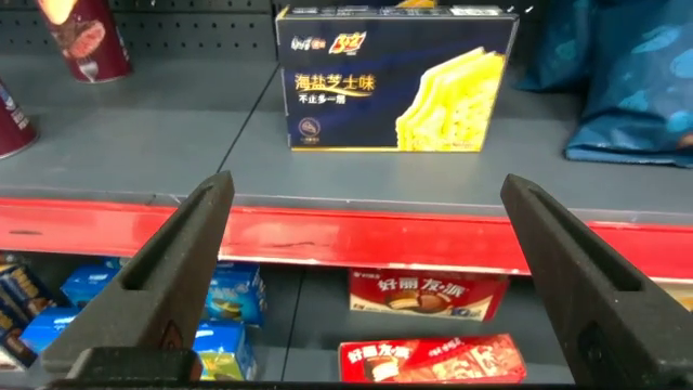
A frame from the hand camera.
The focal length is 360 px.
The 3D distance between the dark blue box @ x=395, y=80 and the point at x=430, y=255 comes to 13.9 centimeters.
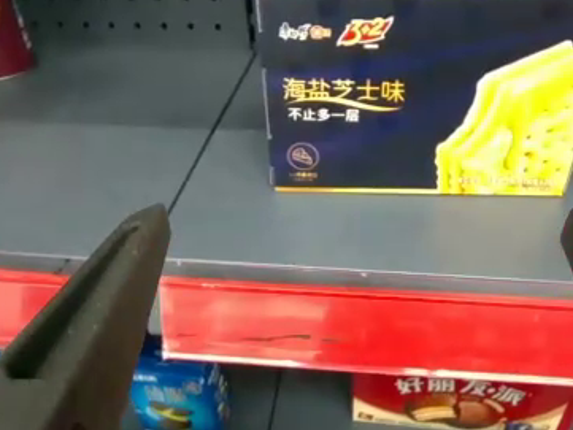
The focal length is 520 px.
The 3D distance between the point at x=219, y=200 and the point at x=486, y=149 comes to 15.5 centimeters.
